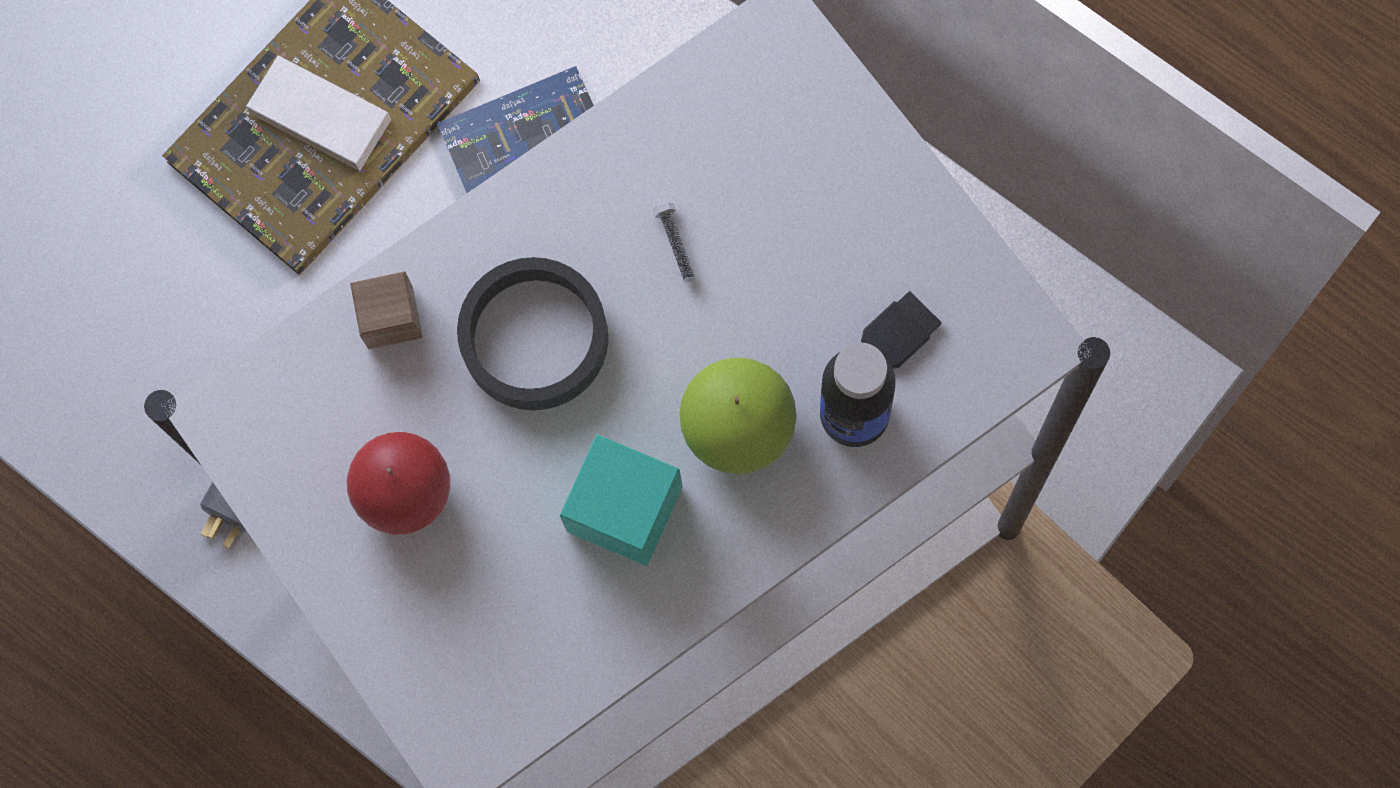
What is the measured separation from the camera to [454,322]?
151.7 cm

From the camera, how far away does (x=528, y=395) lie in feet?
4.854

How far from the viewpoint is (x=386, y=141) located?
214.4 centimetres

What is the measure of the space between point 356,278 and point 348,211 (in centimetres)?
61.7

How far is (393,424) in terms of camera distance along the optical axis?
59.16 inches

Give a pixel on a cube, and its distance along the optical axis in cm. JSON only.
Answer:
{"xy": [386, 310], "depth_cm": 148.4}

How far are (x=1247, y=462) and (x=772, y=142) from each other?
4.699 ft

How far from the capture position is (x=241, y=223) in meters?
2.129

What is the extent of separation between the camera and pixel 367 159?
2.140 metres

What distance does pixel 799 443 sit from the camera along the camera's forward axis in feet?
4.894

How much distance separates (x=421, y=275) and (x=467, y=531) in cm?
16.7

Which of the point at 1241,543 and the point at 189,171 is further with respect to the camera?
the point at 1241,543

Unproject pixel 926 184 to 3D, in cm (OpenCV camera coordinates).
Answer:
(14.3, -13.2, 153.0)

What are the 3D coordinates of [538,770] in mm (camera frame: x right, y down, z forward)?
(-115, 269, 1730)

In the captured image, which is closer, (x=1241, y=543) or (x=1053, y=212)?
(x=1053, y=212)

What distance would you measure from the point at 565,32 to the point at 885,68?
30.9cm

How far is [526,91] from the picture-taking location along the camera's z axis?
7.087 ft

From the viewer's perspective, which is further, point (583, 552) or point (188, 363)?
point (188, 363)
